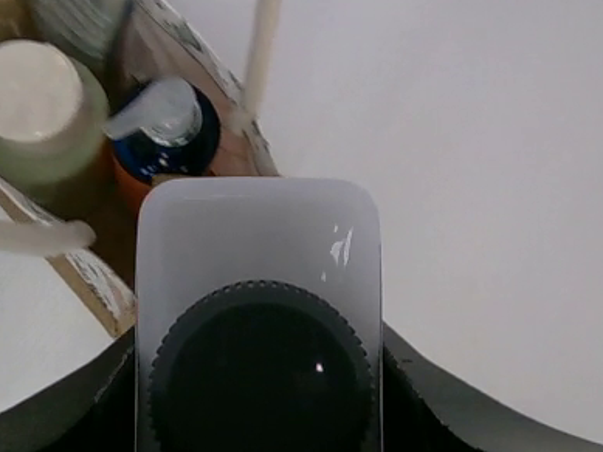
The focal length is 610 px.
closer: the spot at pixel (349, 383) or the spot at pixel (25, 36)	The spot at pixel (349, 383)
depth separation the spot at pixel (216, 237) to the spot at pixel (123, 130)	166 mm
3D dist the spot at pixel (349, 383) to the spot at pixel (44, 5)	267 mm
